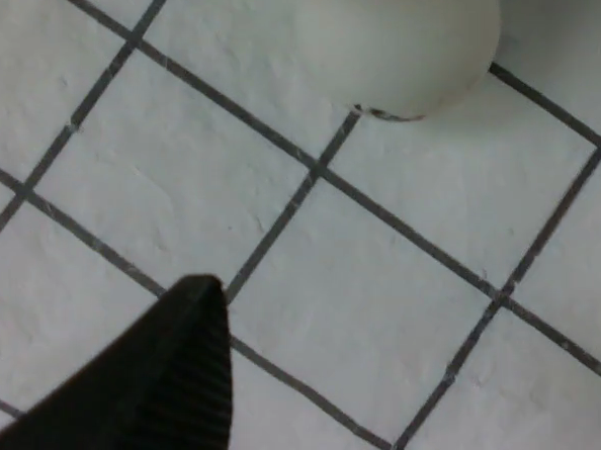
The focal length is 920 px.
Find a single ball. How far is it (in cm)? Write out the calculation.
Location: (400, 14)
Edges: (298, 0), (500, 34)
Size in pixels = sqrt((500 - 298)^2 + (34 - 0)^2) = 205 px
Real size: about 4.0 cm
Distance = focal length * real size / size in pixels = 920 * 4.0 / 205 = 18.0 cm
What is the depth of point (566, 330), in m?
0.197
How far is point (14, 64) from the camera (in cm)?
19.4
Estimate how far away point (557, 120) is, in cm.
19.8
